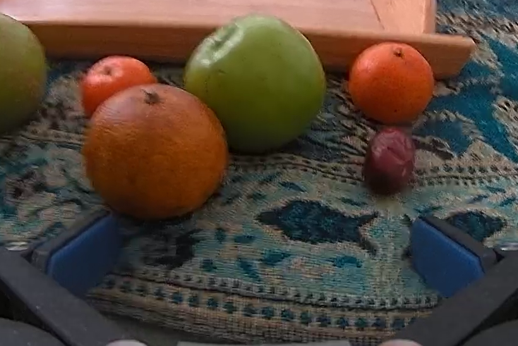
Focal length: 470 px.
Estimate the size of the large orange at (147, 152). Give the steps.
Physical size ≈ 5.2 cm
Opposite edges: (85, 166), (225, 135)
Apparent size = sqrt((225 - 85)^2 + (166 - 135)^2) = 143 px
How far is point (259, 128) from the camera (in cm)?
18.6
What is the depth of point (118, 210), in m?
0.160
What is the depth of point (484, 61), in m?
0.281
